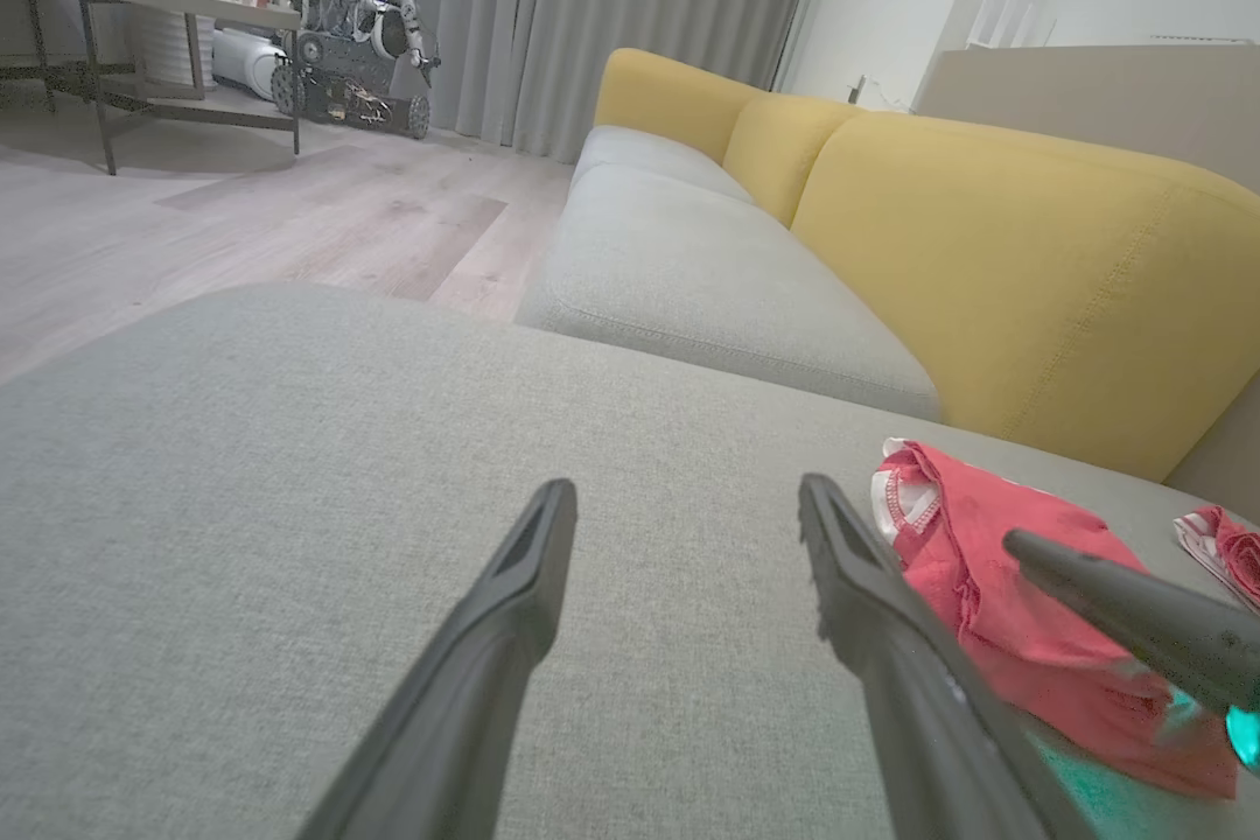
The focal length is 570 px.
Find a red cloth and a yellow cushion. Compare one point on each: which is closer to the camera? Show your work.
Red cloth: at (1054, 666), depth ~ 22.8 cm
Yellow cushion: at (784, 126), depth ~ 183.2 cm
Depths: 22.8 < 183.2
Closer: red cloth
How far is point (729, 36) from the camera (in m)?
3.189
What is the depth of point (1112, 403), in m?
0.688
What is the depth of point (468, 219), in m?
1.905
